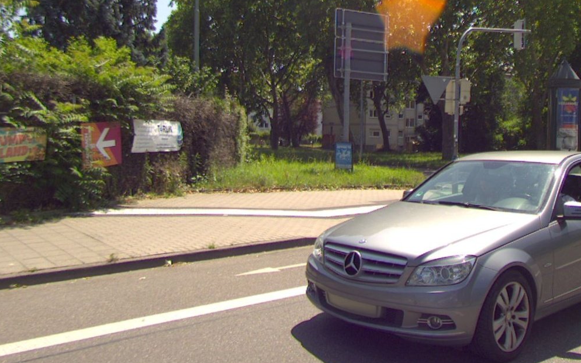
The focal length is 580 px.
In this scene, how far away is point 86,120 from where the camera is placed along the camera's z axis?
1026 centimetres

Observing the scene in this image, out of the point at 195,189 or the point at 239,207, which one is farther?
the point at 195,189

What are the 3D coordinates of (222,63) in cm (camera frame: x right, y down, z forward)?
(-645, -1100, 5573)

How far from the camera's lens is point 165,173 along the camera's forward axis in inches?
531

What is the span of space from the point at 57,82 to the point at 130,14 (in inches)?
909

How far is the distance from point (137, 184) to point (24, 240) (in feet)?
14.5

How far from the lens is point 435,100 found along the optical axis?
15.2 metres

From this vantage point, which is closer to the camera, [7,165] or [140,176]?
[7,165]

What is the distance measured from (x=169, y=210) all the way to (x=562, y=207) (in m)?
8.08

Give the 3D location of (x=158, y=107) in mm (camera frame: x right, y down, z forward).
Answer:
(-2940, -1600, 13103)

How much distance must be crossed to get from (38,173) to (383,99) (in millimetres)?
65645

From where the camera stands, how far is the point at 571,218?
4.61m

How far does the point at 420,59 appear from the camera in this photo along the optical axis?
34.0 m

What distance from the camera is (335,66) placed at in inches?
796

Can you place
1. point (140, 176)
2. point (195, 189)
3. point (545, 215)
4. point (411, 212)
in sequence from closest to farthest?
point (545, 215) < point (411, 212) < point (140, 176) < point (195, 189)

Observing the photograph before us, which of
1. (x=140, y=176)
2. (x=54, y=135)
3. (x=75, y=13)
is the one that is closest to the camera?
(x=54, y=135)

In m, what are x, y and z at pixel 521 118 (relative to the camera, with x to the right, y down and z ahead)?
(29.49, -7.67, 72.43)

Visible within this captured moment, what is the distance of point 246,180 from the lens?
15.5 meters

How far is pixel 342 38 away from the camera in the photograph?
2012 centimetres

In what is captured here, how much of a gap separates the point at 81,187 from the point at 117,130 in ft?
4.79

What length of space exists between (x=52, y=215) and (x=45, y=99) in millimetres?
2060

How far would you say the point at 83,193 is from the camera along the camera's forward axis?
1070 centimetres

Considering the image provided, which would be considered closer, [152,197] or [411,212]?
[411,212]
